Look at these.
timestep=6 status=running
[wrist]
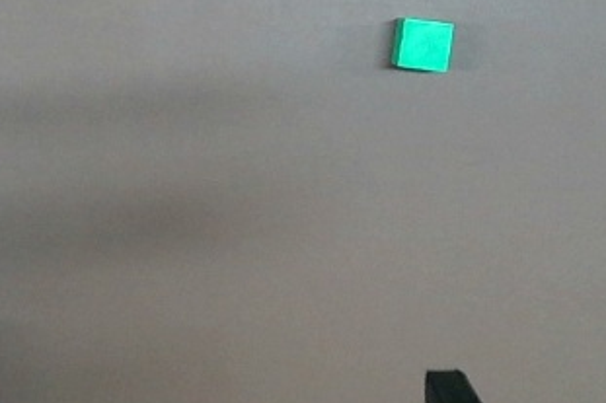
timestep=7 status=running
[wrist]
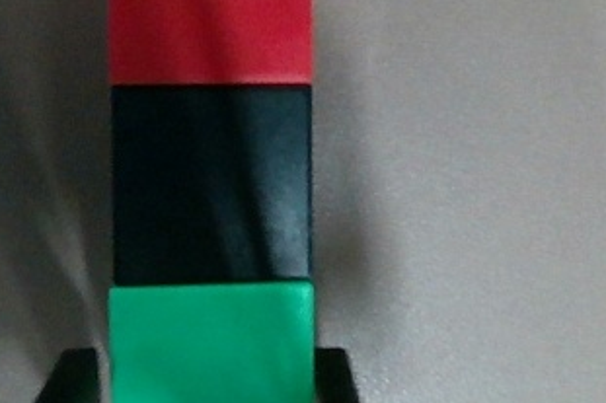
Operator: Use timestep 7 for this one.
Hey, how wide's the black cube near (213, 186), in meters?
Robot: 0.034 meters
